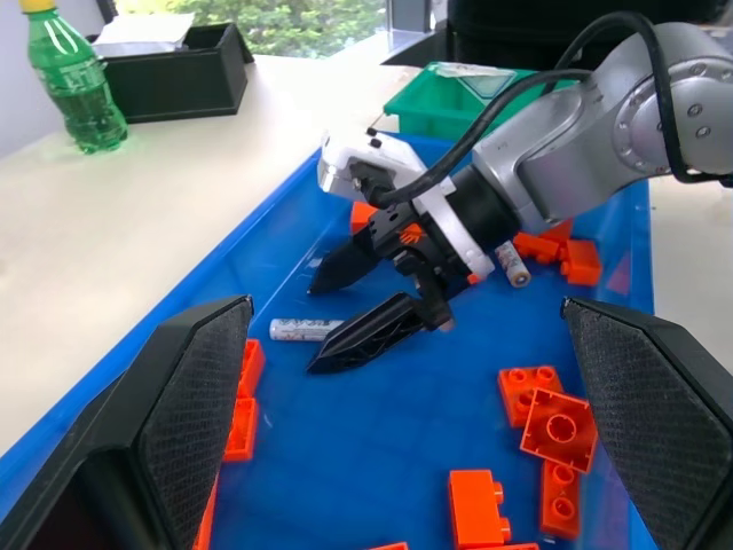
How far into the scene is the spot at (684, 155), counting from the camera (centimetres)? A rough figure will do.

19 centimetres

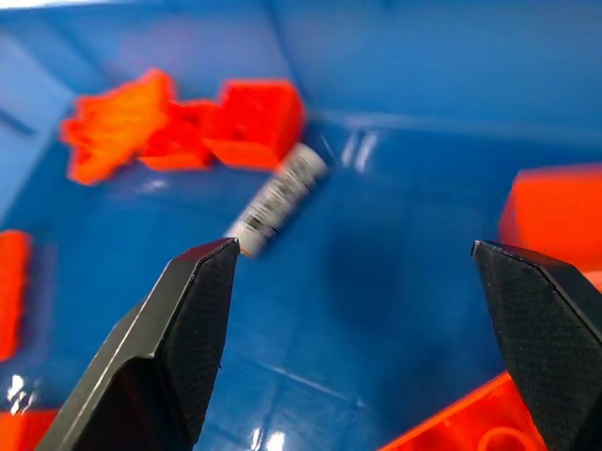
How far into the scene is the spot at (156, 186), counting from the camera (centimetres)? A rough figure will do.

20 centimetres

